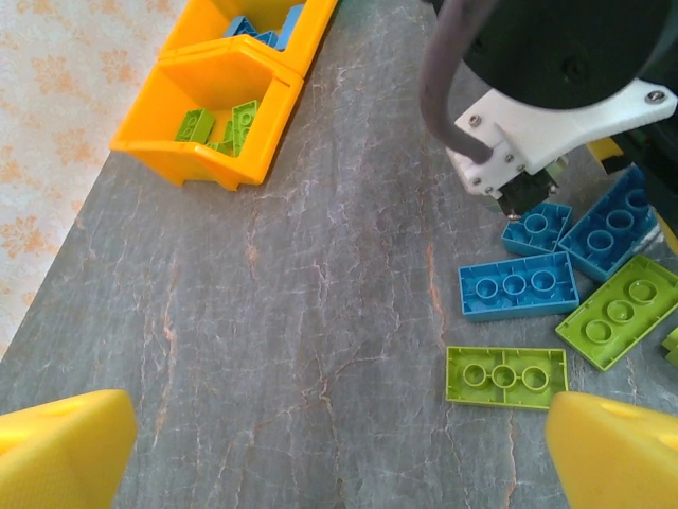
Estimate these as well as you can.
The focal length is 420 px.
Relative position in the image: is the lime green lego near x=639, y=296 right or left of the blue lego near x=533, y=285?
right
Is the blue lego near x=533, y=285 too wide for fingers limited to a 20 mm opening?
yes
